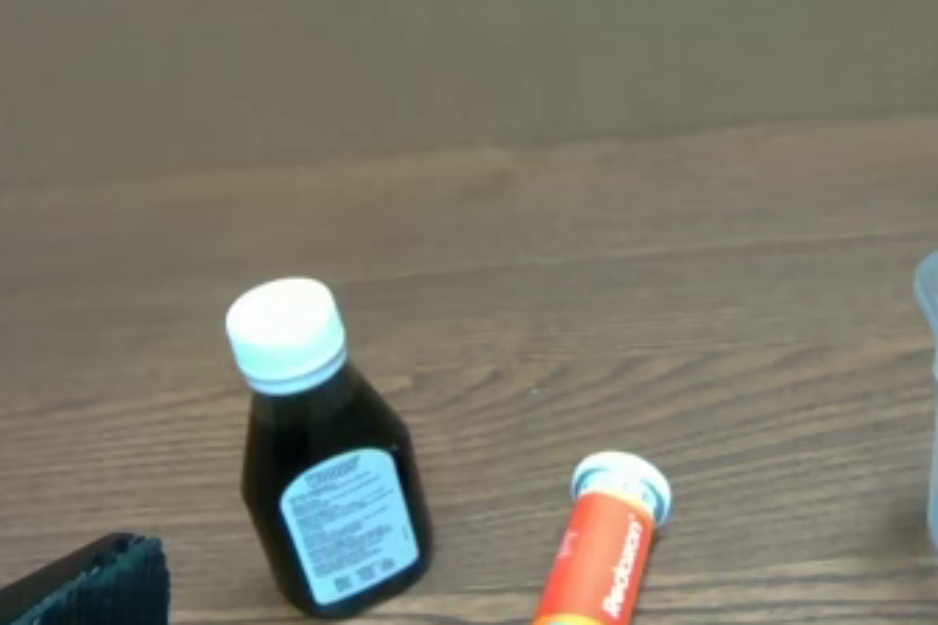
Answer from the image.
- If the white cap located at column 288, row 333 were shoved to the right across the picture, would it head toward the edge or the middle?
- the middle
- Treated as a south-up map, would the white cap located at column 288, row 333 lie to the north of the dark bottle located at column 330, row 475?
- no
